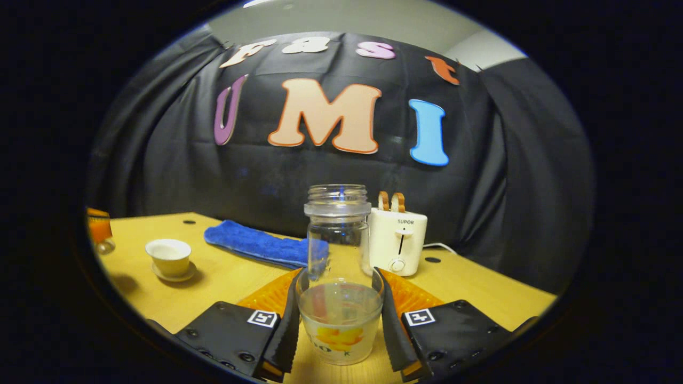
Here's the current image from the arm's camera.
| more distant: the spot at (374, 262) or the spot at (287, 317) | The spot at (374, 262). |
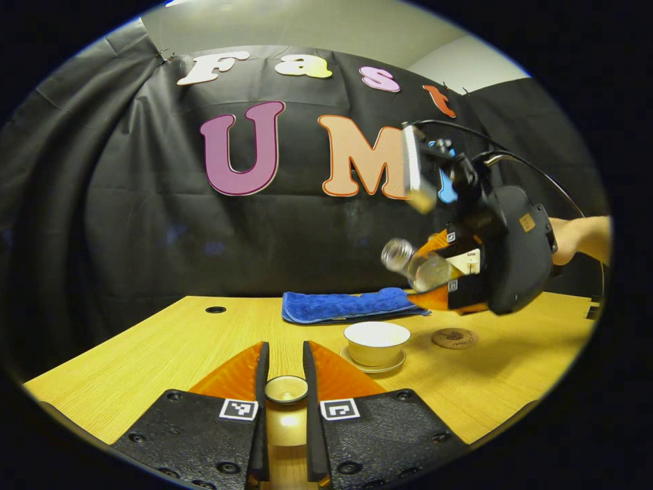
| more distant: the spot at (227, 205) or the spot at (470, 259) | The spot at (227, 205). |
